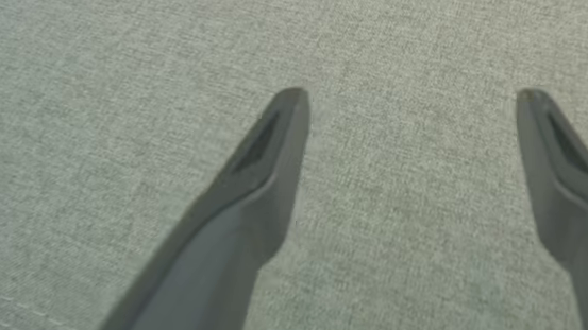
dist the surface at (221, 315) to the surface at (392, 170):
8 centimeters
foreground pick, the surface at (392, 170) vs the surface at (221, 315):
the surface at (221, 315)
distance to the surface at (5, 156) minus distance to the surface at (440, 163):
3 centimeters
